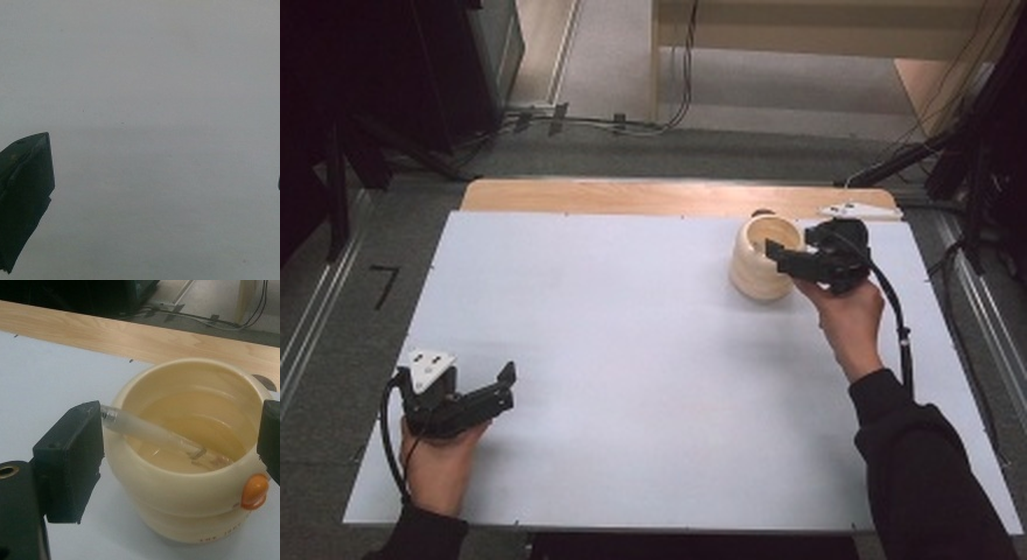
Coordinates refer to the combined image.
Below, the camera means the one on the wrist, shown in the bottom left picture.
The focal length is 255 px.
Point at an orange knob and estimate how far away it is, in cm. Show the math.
Position in the image: (255, 491)
Edges: (242, 489), (267, 494)
Span in the image = sqrt((267 - 242)**2 + (494 - 489)**2) = 25 px
True span ~ 1.2 cm
Distance = focal length * true span / span in the image = 255 * 1.2 / 25 = 12.2 cm
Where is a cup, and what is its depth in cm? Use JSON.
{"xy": [189, 495], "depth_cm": 12.0}
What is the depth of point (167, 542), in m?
0.192
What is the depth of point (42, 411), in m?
0.283
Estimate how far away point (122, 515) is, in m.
0.208
